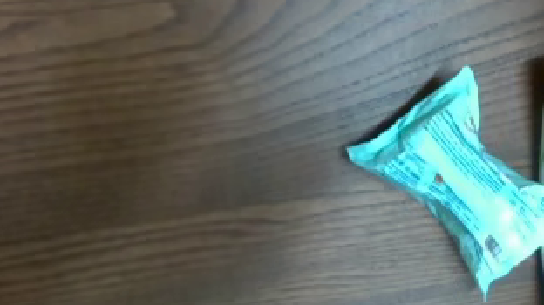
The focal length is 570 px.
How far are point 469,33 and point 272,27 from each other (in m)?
0.119

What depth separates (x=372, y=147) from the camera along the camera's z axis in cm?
33.1

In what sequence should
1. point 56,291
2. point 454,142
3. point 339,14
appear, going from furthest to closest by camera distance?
1. point 56,291
2. point 339,14
3. point 454,142

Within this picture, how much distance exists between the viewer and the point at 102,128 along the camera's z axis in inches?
13.63

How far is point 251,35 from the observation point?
337 mm

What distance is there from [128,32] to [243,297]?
0.170m

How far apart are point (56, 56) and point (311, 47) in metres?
0.142

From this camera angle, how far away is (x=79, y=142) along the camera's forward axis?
0.348 m

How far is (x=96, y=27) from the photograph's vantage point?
1.115 ft

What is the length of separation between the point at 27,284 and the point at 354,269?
19.4 centimetres

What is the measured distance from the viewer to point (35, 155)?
1.146ft

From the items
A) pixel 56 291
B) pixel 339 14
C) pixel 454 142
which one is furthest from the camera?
pixel 56 291

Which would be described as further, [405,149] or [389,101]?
[389,101]

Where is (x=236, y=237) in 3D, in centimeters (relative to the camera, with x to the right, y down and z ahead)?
(-2.0, 5.2, 35.2)

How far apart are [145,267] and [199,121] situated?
3.71 inches

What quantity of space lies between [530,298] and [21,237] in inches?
12.52

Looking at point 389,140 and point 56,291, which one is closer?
point 389,140

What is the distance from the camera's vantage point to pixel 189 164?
34.7 cm

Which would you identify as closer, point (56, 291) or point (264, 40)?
point (264, 40)

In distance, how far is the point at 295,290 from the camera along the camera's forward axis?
0.355 meters

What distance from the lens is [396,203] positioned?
0.347 m

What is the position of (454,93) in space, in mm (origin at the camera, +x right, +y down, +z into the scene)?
(104, -34, 314)

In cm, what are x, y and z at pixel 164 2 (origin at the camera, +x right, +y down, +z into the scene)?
(-5.8, -8.4, 33.7)
